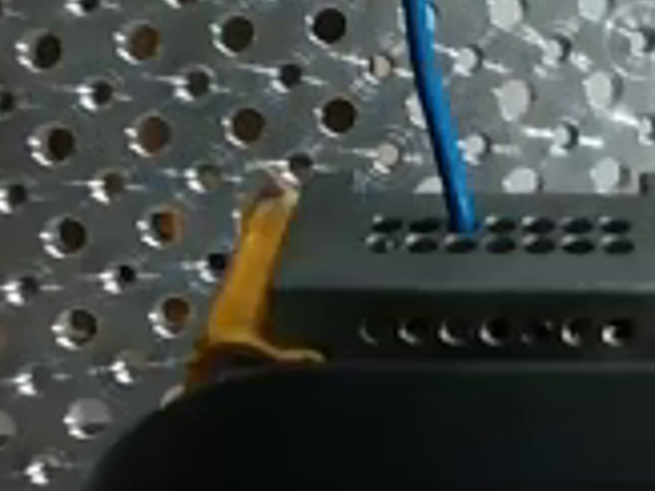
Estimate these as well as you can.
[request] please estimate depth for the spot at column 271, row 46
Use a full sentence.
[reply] The camera sees the spot at column 271, row 46 at a depth of 28.3 centimeters.
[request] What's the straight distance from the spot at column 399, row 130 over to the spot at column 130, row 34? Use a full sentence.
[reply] The spot at column 399, row 130 and the spot at column 130, row 34 sit about 6.5 centimeters from each other.
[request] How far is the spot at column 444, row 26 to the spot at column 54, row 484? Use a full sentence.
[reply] The distance of the spot at column 444, row 26 from the spot at column 54, row 484 is about 14.1 centimeters.
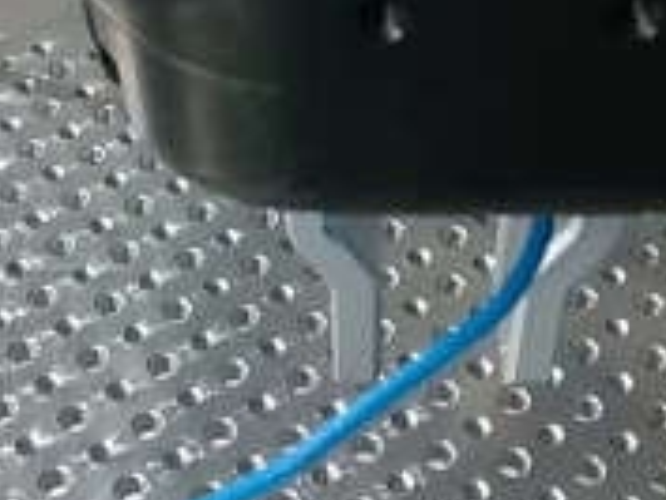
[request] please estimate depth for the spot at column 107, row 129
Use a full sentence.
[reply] The camera sees the spot at column 107, row 129 at a depth of 38.8 centimeters.
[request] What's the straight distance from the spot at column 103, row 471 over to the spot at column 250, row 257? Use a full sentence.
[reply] The spot at column 103, row 471 and the spot at column 250, row 257 sit about 8.4 centimeters from each other.
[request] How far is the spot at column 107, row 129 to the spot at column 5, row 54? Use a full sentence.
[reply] The distance of the spot at column 107, row 129 from the spot at column 5, row 54 is about 5.6 centimeters.
